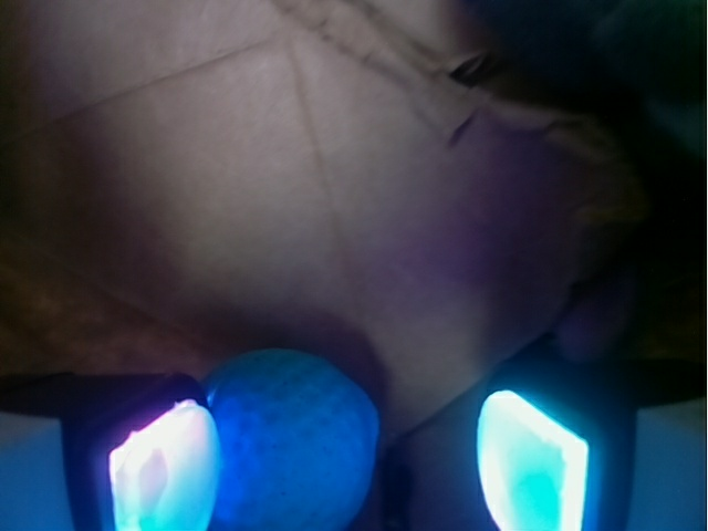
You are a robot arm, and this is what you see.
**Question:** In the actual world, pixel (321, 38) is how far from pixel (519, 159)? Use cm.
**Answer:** About 4.5 cm.

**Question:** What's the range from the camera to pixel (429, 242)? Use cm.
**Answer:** About 8.0 cm.

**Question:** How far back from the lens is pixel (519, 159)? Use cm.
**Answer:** About 7.2 cm.

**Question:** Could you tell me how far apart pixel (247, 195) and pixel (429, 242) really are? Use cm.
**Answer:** About 4.1 cm.

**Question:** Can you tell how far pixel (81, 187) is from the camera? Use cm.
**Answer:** About 8.2 cm.

